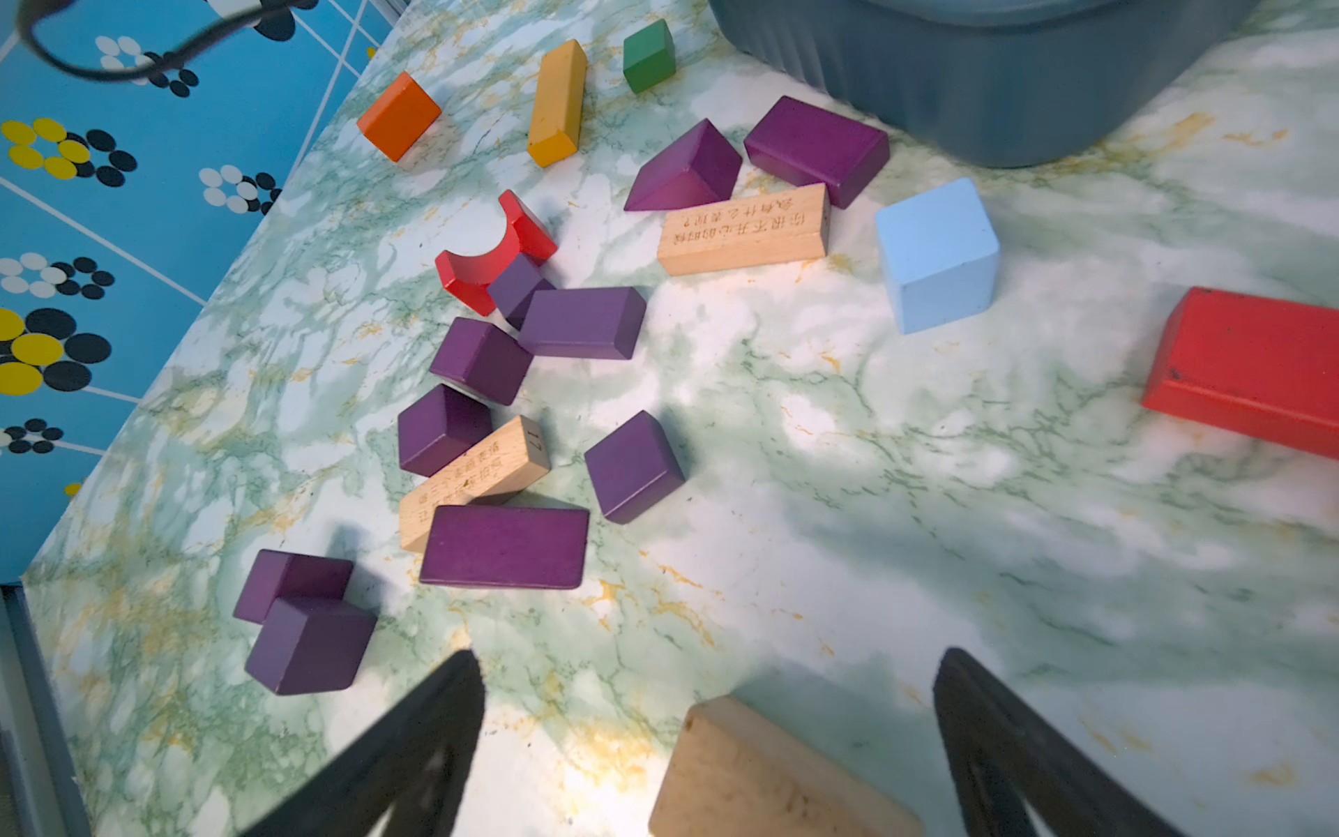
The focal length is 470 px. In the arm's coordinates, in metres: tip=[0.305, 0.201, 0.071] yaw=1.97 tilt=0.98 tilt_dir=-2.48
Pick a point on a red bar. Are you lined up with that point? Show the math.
Red bar: at (1243, 373)
Going straight down, the gripper lands at: (770, 671)
Error right in the picture ≈ 0.130 m
Error up in the picture ≈ 0.064 m
Picture right, in the arm's axes = (cos(yaw), sin(yaw)) = (cos(1.97), sin(1.97)) = (-0.389, 0.921)
Picture up, in the arm's axes = (-sin(yaw), cos(yaw)) = (-0.921, -0.389)
Move = error right * picture right + error up * picture up = 0.130 * (-0.389, 0.921) + 0.064 * (-0.921, -0.389) = (-0.110, 0.095) m
Goal = tip + move = (0.305, 0.201) + (-0.110, 0.095) = (0.195, 0.296) m
Length of the move = sqrt((-0.110)^2 + 0.095^2) = 0.145 m
Lined up (within 0.02 m)? 0.145 >= 0.02, so no
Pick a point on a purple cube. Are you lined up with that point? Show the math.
Purple cube: at (634, 469)
Going straight down, the gripper lands at: (770, 671)
Error right in the picture ≈ -0.044 m
Error up in the picture ≈ 0.063 m
Picture right, in the arm's axes = (cos(yaw), sin(yaw)) = (cos(1.97), sin(1.97)) = (-0.389, 0.921)
Picture up, in the arm's axes = (-sin(yaw), cos(yaw)) = (-0.921, -0.389)
Move = error right * picture right + error up * picture up = -0.044 * (-0.389, 0.921) + 0.063 * (-0.921, -0.389) = (-0.041, -0.065) m
Goal = tip + move = (0.305, 0.201) + (-0.041, -0.065) = (0.264, 0.136) m
Length of the move = sqrt((-0.041)^2 + (-0.065)^2) = 0.077 m
Lined up (within 0.02 m)? 0.077 >= 0.02, so no
